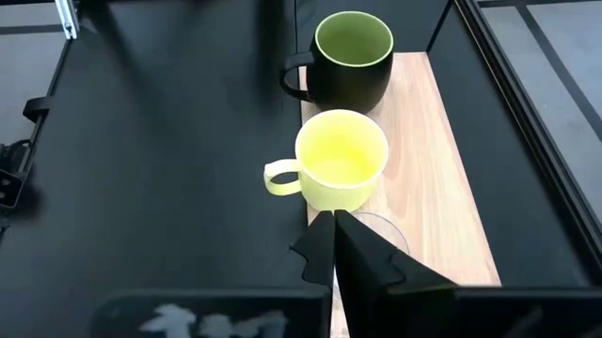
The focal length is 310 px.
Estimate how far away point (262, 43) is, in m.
0.524
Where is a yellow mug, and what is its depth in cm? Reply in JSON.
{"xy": [341, 145], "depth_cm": 33.0}
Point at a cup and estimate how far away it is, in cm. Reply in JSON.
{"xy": [354, 34], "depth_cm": 33.7}
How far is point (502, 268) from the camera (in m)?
0.358
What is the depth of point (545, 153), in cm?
42.3
